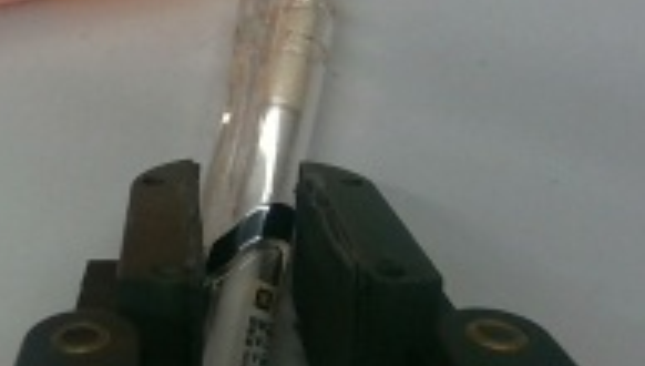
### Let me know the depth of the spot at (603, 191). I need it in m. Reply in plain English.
0.123 metres, roughly.

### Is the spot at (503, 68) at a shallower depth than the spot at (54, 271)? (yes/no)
No.

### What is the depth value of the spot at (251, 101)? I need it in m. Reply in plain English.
0.099 metres or so.

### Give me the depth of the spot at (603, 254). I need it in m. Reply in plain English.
About 0.120 metres from the camera.

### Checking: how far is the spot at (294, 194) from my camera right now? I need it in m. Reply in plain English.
It's about 0.095 metres away.

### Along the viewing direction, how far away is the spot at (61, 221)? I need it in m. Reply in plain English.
It's roughly 0.111 metres from the lens.

